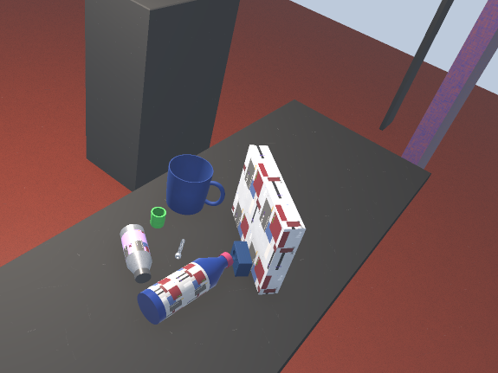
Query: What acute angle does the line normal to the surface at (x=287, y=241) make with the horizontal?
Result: about 0°
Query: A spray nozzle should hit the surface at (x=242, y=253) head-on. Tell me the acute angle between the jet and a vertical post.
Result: about 0°
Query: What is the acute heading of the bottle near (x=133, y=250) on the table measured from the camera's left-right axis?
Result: about 69°
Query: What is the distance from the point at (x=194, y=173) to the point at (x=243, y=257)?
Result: about 25.7 centimetres
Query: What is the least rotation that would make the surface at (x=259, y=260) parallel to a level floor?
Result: about 90°
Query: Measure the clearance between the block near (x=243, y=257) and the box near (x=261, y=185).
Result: about 0.7 centimetres
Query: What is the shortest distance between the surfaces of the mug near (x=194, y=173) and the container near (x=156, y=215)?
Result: about 3.8 centimetres
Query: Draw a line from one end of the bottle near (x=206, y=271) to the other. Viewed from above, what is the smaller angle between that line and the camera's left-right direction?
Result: about 47°
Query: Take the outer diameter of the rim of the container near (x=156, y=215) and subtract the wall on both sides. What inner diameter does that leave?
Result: about 2.6 centimetres
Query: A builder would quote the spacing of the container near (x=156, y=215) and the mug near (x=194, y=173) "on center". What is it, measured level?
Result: about 10.0 centimetres
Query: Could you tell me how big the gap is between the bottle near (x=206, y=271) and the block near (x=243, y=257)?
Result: about 0.9 centimetres
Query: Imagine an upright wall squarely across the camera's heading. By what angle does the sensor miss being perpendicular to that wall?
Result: about 52°
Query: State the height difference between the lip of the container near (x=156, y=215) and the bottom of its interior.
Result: about 2.9 centimetres
